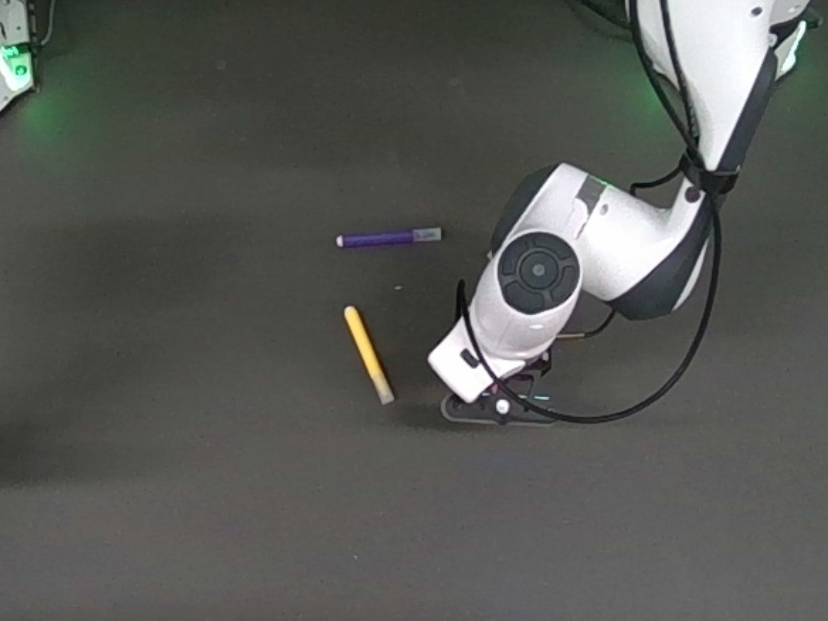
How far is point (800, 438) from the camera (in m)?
1.07
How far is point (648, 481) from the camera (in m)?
1.05
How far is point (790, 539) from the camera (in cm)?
102.3
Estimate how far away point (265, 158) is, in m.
1.22
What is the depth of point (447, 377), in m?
0.91
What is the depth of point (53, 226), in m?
1.21
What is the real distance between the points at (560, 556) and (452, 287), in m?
0.35
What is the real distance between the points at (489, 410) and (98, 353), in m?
0.49
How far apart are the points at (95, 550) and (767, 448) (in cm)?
77.9
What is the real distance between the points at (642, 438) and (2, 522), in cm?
74.8
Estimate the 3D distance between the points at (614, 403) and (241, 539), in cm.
46.4
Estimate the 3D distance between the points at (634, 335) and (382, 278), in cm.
31.3
